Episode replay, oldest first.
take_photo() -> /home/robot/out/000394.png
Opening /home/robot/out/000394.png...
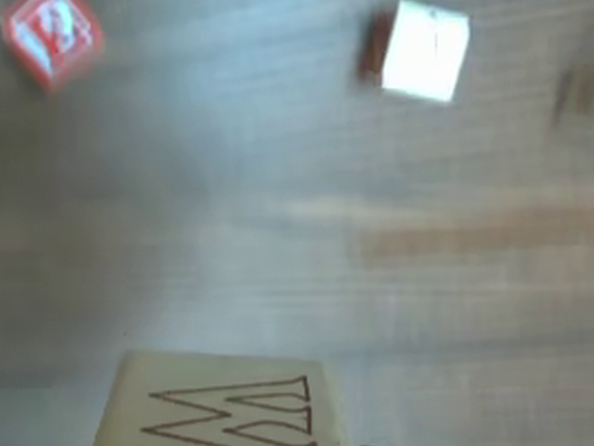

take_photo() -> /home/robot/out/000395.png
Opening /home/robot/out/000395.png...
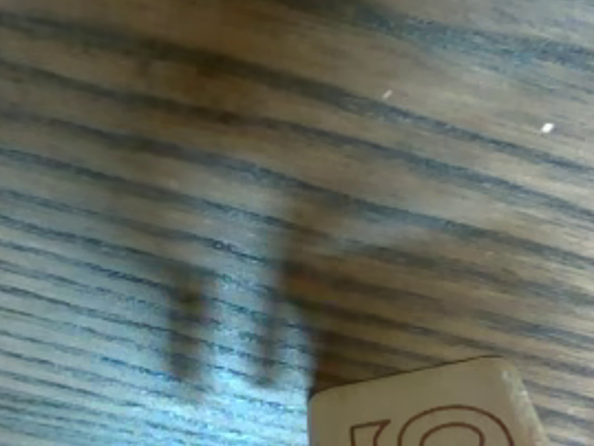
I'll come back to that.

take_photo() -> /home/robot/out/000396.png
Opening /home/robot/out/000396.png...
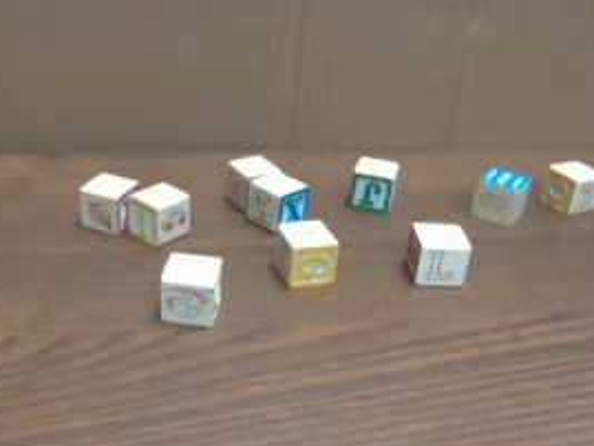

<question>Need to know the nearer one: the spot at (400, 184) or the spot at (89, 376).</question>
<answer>spot at (89, 376)</answer>
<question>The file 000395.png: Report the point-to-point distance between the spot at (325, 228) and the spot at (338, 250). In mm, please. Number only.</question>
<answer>4</answer>
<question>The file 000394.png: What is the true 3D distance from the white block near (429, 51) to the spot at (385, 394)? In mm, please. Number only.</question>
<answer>164</answer>
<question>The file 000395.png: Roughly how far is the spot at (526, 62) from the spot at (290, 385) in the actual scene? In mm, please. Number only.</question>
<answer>54</answer>
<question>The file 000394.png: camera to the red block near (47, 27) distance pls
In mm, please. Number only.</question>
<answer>261</answer>
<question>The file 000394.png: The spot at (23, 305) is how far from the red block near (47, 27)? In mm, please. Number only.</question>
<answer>125</answer>
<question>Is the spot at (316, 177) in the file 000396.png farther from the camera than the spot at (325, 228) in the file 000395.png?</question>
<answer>Yep.</answer>
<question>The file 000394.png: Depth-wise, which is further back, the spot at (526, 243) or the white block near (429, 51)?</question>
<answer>spot at (526, 243)</answer>
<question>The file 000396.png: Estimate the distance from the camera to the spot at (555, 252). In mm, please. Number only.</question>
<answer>523</answer>
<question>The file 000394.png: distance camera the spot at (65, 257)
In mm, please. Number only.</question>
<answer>310</answer>
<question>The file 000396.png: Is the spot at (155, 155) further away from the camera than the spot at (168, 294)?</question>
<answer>Yep.</answer>
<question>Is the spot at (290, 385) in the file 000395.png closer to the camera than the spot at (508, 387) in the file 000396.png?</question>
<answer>Yep.</answer>
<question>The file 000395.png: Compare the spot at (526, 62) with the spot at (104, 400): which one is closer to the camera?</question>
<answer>spot at (526, 62)</answer>
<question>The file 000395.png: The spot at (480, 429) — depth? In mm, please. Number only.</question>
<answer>94</answer>
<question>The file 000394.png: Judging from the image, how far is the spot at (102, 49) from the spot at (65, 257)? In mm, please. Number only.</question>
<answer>92</answer>
